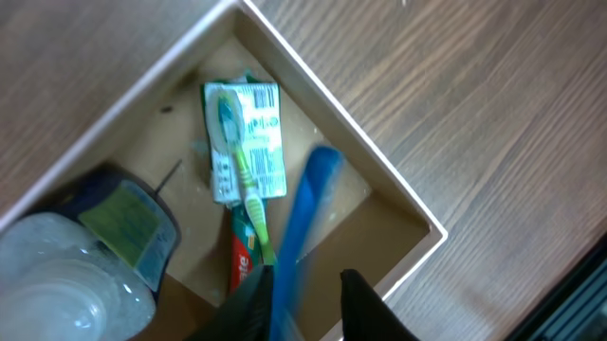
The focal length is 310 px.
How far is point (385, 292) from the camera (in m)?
0.196
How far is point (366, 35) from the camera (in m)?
0.258
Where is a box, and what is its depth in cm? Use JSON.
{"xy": [380, 233], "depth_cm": 24.0}
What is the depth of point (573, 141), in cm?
33.6
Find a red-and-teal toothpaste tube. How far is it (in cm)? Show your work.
Position in the image: (245, 242)
Opposite edges: (232, 248), (260, 249)
Size in pixels = sqrt((260 - 232)^2 + (249 - 248)^2) = 28 px
True size: about 2.3 cm
Depth = focal length * true size / size in pixels = 310 * 2.3 / 28 = 25.5 cm
